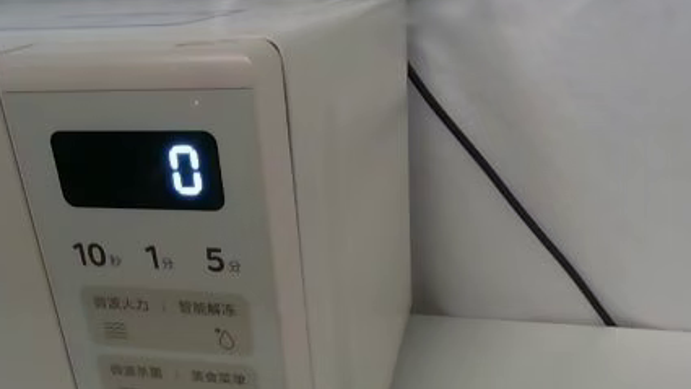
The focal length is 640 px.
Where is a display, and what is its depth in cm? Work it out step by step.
Pixel: (140, 170)
Endpoints: (137, 132), (137, 207)
Size in pixels = 207 - 132 = 75 px
Real size ≈ 2.3 cm
Depth = focal length * real size / size in pixels = 640 * 2.3 / 75 = 19.6 cm
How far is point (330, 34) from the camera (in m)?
0.23
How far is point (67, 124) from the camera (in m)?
0.18
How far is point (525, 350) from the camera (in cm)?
47.3
